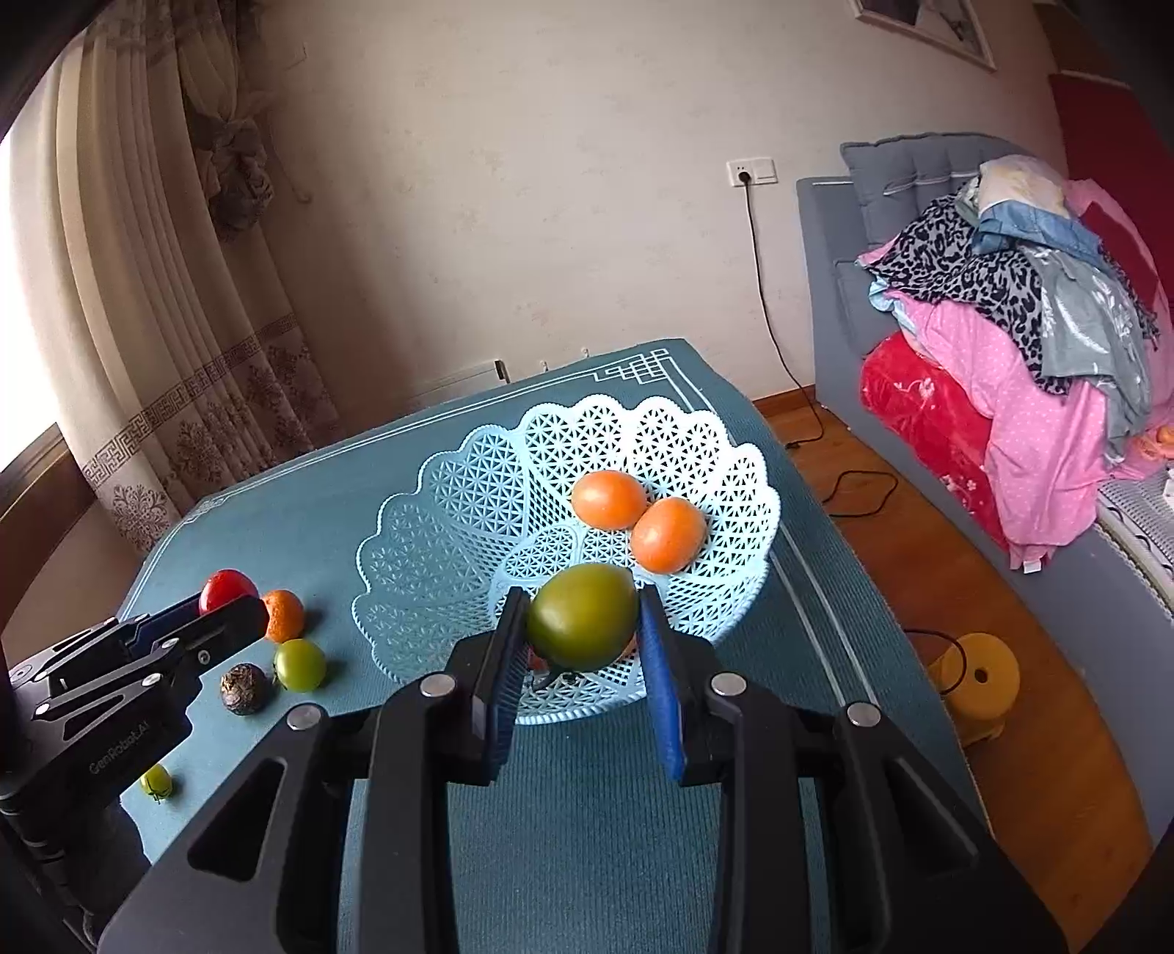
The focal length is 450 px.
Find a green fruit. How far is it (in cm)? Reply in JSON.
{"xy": [299, 664], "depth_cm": 21.9}
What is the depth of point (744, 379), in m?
1.559
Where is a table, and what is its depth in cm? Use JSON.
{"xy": [601, 823], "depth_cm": 14.5}
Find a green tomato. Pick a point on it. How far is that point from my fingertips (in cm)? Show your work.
Where the fingertips would meet: pixel (586, 609), depth ≈ 12.9 cm
Green tomato: pixel (581, 616), depth ≈ 10.8 cm
Forward = object depth - fingertip depth = 10.8 - 12.9 = -2.1 cm
Right of the fingertips ≈ -0.1 cm
Down from the fingertips ≈ -0.4 cm
Total distance = sqrt(forward^2 + right^2 + down^2) = sqrt((-2.1)^2 + (-0.1)^2 + (-0.4)^2) = 2.1 cm
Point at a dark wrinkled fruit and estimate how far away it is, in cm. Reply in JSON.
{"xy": [245, 687], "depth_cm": 21.6}
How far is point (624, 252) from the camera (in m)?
1.273
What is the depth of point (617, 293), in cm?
134.2
